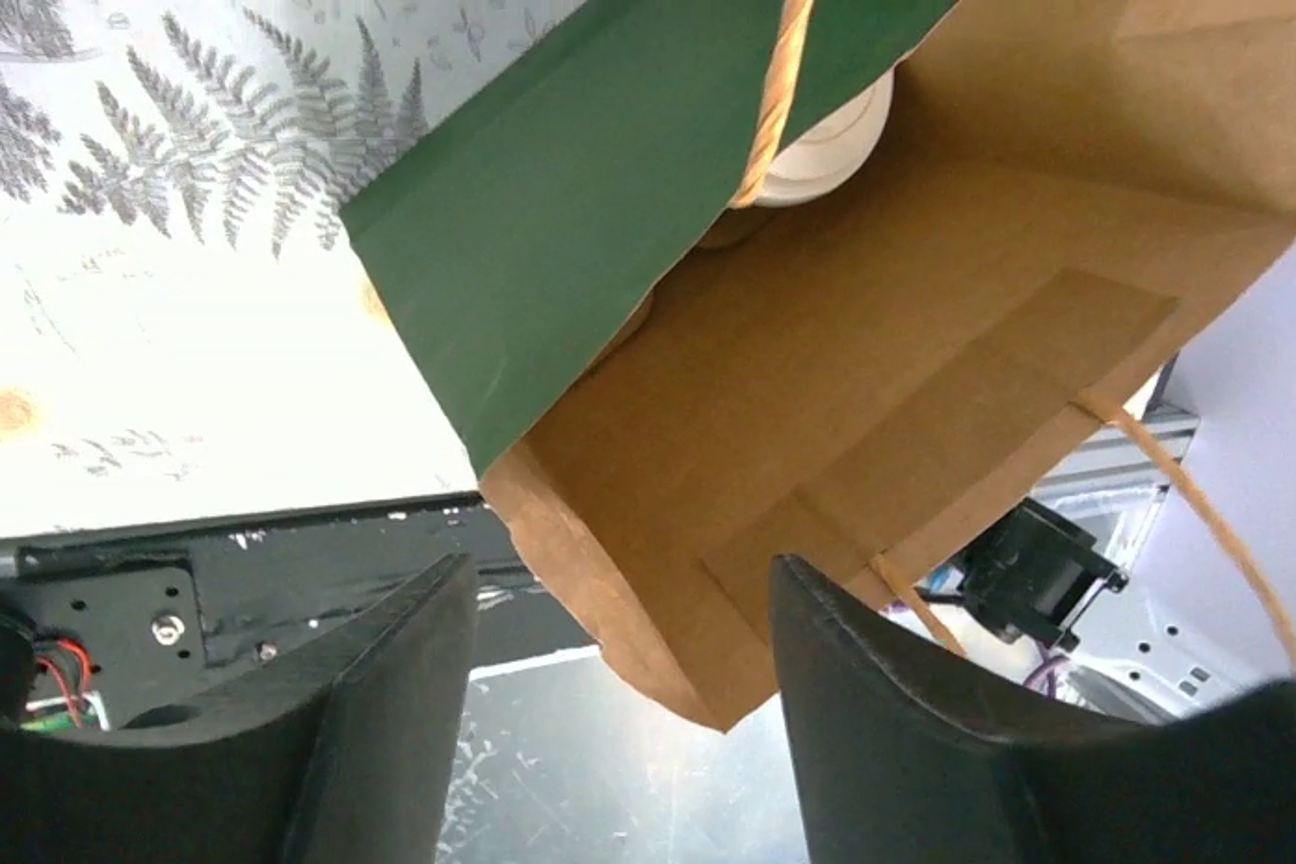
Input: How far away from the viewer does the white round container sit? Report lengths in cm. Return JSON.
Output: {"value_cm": 29.4}
